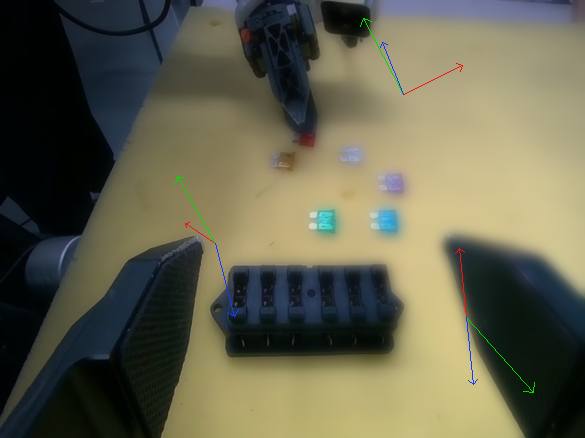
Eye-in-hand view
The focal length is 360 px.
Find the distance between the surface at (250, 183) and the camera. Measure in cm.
27.4 centimetres
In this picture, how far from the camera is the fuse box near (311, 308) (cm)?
18.8 centimetres
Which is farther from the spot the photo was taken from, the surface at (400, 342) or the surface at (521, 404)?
The surface at (400, 342)
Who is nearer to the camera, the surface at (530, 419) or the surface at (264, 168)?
The surface at (530, 419)
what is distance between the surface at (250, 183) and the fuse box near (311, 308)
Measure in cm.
12.1 centimetres
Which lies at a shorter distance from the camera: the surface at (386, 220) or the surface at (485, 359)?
The surface at (485, 359)
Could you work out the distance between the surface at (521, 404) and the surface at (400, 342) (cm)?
14.2 centimetres
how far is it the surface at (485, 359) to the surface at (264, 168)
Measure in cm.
22.3 centimetres
